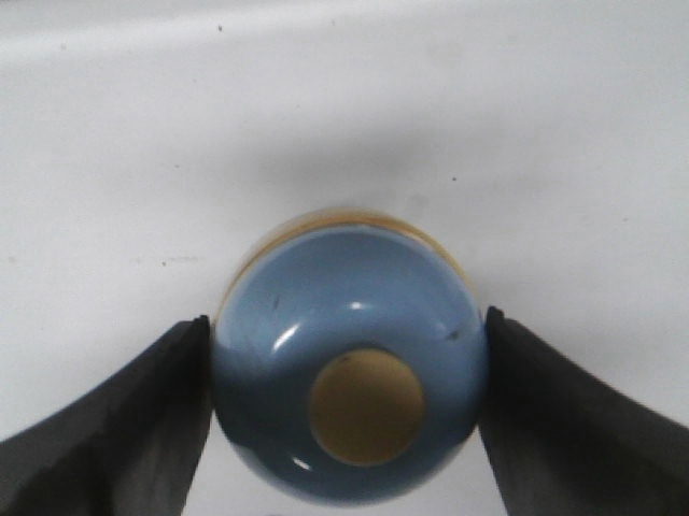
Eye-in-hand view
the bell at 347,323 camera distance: 9.2 cm
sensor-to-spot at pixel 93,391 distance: 8.6 cm
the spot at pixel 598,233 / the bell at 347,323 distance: 14.1 cm
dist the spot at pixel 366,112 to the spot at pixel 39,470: 15.2 cm
